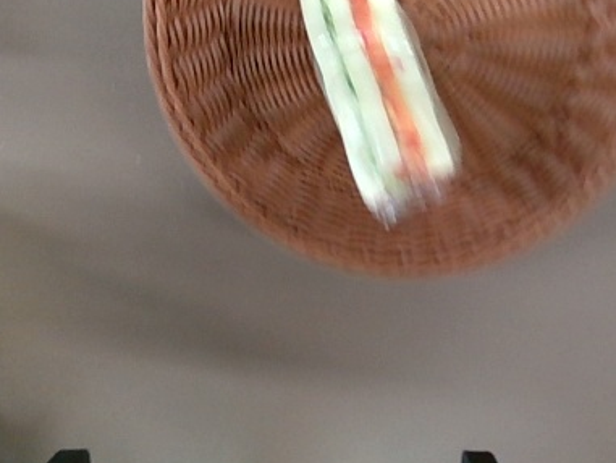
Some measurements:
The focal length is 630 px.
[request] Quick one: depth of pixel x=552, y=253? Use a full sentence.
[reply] The distance between the camera and pixel x=552, y=253 comes out to 447 millimetres.
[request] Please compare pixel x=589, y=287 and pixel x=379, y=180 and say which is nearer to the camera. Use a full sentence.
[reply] Between pixel x=589, y=287 and pixel x=379, y=180, the one closer to the camera is pixel x=379, y=180.
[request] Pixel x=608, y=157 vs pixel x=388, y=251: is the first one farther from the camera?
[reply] no
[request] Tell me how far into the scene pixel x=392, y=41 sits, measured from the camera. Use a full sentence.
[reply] The camera is separated from pixel x=392, y=41 by 327 millimetres.
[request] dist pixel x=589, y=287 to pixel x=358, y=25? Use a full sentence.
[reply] Pixel x=589, y=287 and pixel x=358, y=25 are 263 millimetres apart.
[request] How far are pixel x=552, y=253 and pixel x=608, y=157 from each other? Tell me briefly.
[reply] Straight-line distance, pixel x=552, y=253 to pixel x=608, y=157: 103 millimetres.
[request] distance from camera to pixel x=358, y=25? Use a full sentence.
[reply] From the viewpoint of this photo, pixel x=358, y=25 is 337 millimetres away.
